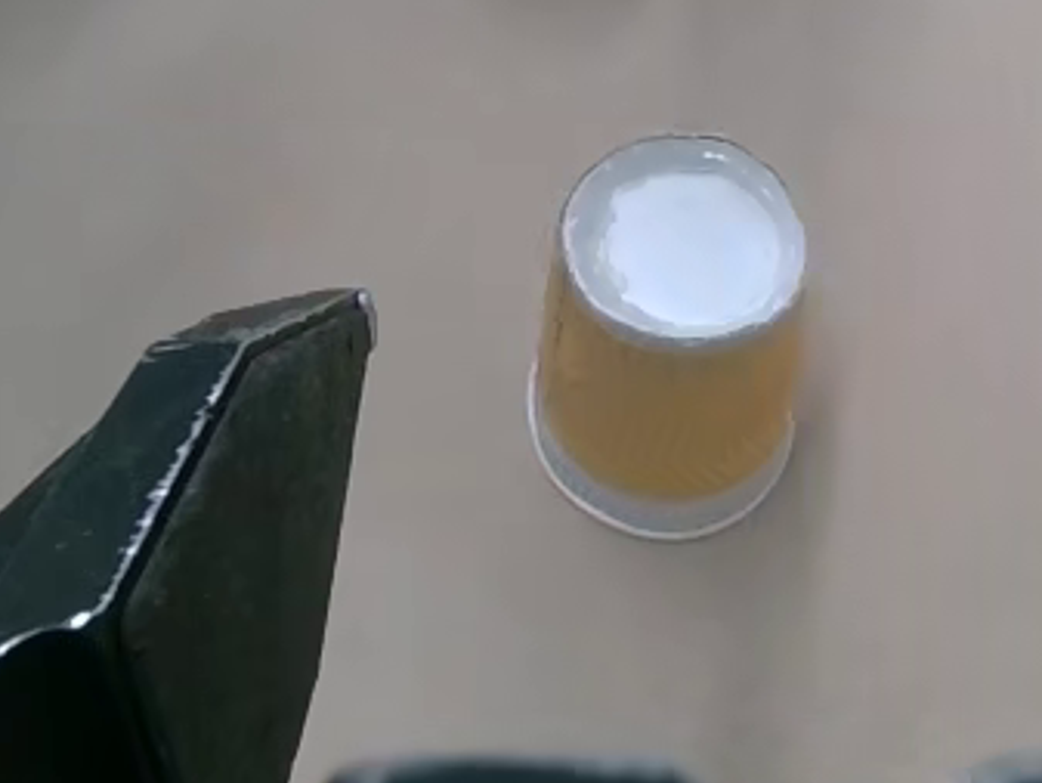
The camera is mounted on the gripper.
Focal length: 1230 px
> Please tell me the depth of the cup near 663,382 as seen from the camera. Reply in plain English.
25.1 cm.
> Let's figure out how wide the cup near 663,382 is. Reply in plain English.
Maybe 5.5 cm.
